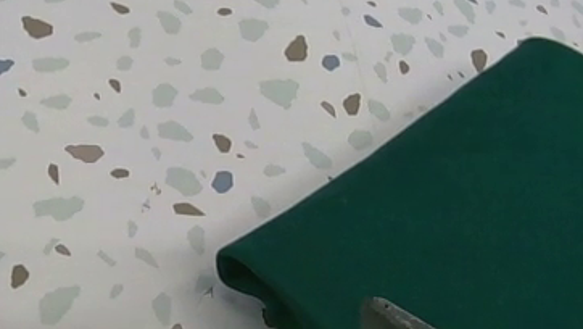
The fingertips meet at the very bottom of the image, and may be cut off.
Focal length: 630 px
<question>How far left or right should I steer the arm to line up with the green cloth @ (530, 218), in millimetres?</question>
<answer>187 millimeters right</answer>
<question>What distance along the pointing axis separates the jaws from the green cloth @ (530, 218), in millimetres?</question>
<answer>146 millimeters</answer>
